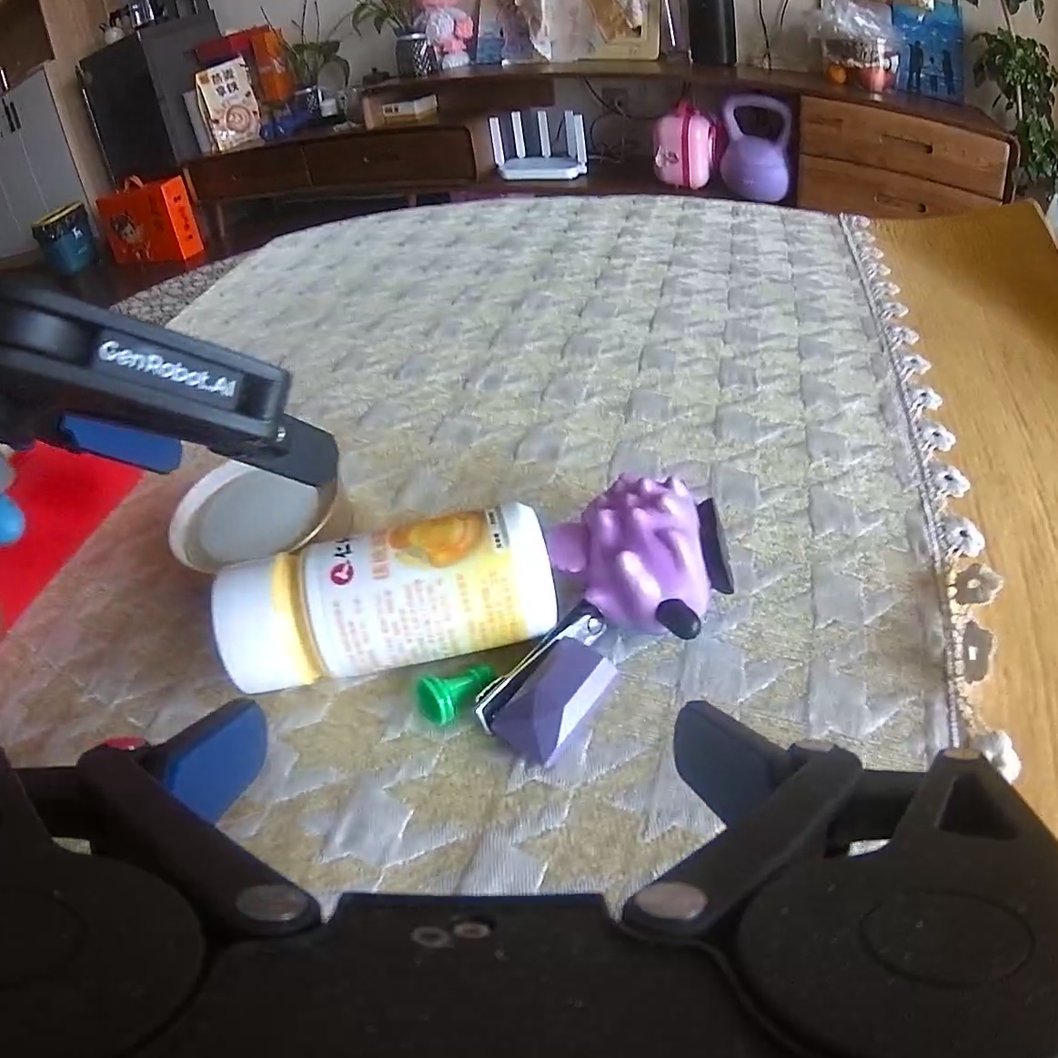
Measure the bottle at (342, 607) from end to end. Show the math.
True span ≈ 10.5 cm
Edge pixels: (215, 633), (549, 566)
Span in the image = sqrt((549 - 215)^2 + (633 - 566)^2) = 341 px
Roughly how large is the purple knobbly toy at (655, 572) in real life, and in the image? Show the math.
True span ≈ 5.2 cm
Edge pixels: (598, 498), (699, 630)
Span in the image = sqrt((699 - 598)^2 + (630 - 498)^2) = 166 px
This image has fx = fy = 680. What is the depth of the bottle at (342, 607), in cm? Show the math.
Distance = focal length * true span / span in the image = 680 * 10.5 / 341 = 20.9 cm
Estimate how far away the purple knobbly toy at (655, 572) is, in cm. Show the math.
Distance = focal length * true span / span in the image = 680 * 5.2 / 166 = 21.3 cm
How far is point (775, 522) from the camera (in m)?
0.25
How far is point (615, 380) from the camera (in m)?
0.33
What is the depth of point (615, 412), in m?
0.31
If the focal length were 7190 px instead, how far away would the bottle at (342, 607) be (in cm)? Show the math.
Distance = focal length * true span / span in the image = 7190 * 10.5 / 341 = 221.4 cm
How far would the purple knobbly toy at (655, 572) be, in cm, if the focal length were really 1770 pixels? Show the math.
Distance = focal length * true span / span in the image = 1770 * 5.2 / 166 = 55.4 cm
